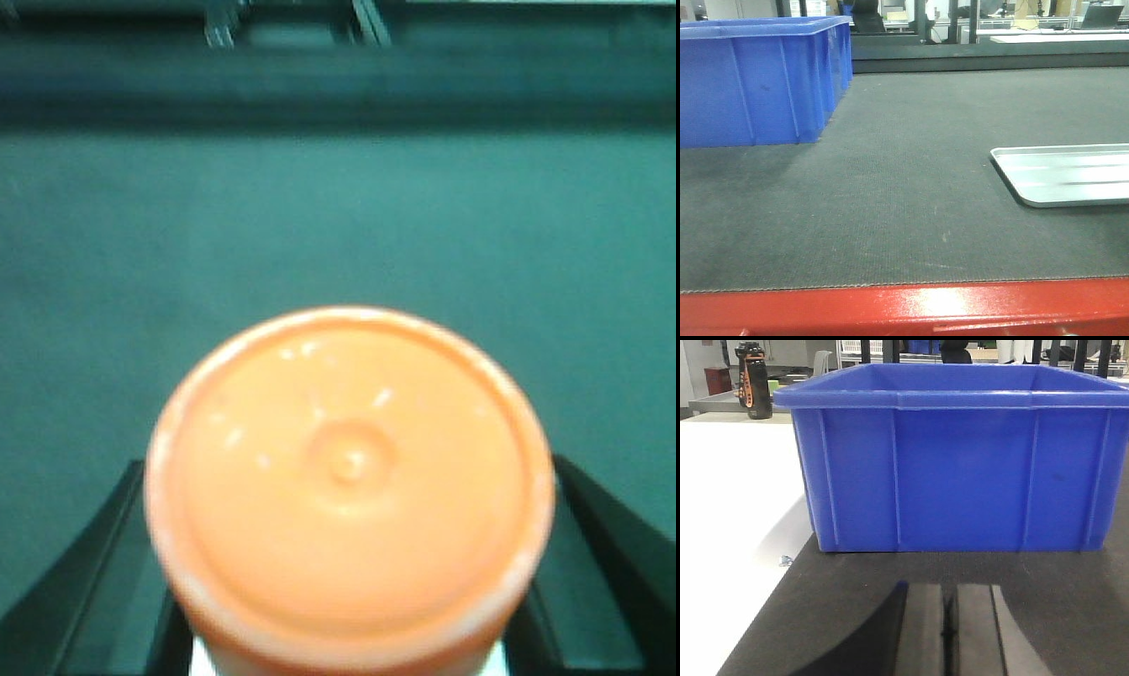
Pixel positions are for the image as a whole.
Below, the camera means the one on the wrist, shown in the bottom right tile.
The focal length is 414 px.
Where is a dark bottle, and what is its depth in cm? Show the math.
Pixel: (753, 378)
Opposite edges: (738, 383), (768, 378)
Size in pixels = sqrt((768 - 738)^2 + (383 - 378)^2) = 30 px
Real size ≈ 8.9 cm
Depth = focal length * real size / size in pixels = 414 * 8.9 / 30 = 122.8 cm
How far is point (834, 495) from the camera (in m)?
0.417
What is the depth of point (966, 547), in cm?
45.1
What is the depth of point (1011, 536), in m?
0.445
